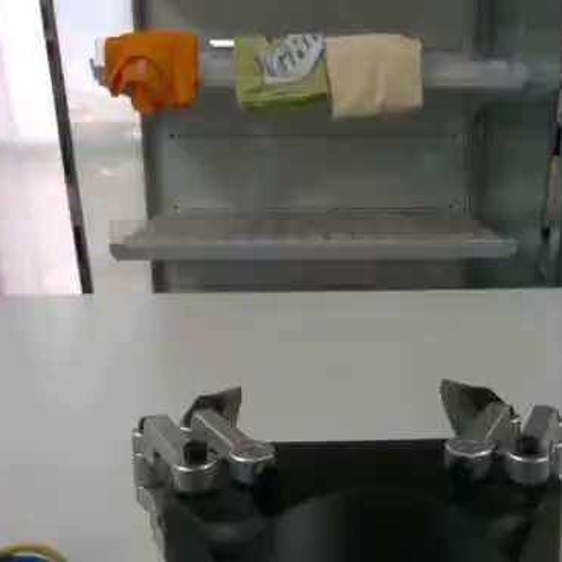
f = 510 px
[request] Give the depth of the fabric near (376, 58) relative to the camera. (in m) Tell me briefly.
[reply] It's about 1.014 meters away.
[request] Is the fabric near (376, 58)'s width bigger than 0.29 meters? Reply YES or NO.
[reply] NO
